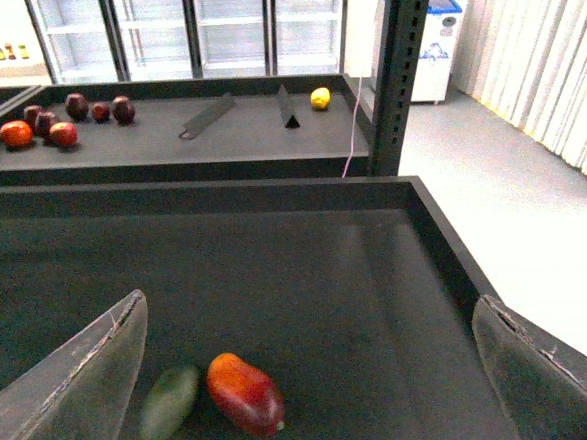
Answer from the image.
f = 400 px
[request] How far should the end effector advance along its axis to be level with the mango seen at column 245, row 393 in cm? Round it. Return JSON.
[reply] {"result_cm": 22}
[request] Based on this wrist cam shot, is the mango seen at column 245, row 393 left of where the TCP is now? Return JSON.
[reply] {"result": true}
